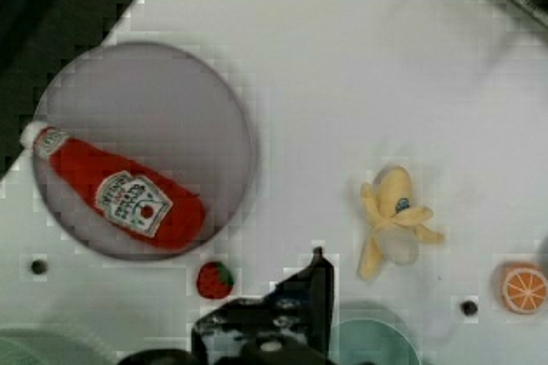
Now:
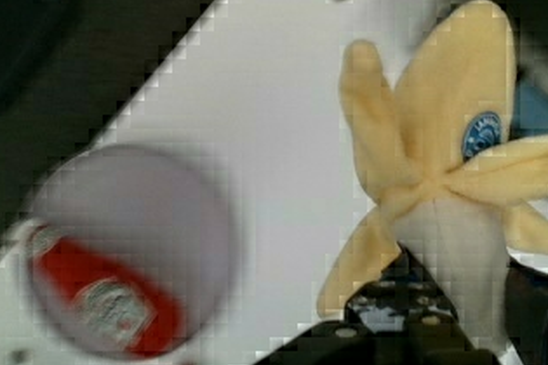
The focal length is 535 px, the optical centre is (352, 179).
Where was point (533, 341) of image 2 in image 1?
on the gripper
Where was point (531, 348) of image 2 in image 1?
on the gripper
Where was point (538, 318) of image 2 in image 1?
on the gripper
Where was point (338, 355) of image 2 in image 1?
on the gripper
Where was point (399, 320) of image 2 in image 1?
on the gripper
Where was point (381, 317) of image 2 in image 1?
moved
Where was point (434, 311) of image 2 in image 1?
on the gripper
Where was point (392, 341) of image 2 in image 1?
on the gripper
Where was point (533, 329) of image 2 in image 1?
on the gripper
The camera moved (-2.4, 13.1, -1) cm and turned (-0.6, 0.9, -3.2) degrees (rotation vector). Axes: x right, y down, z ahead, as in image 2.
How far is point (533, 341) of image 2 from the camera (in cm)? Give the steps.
Same point in image 1: it moves with the camera, so can't triangulate
Estimated depth ≈ 14.5 cm
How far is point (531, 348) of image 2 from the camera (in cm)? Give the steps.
Same point in image 1: it moves with the camera, so can't triangulate
Estimated depth ≈ 14.6 cm
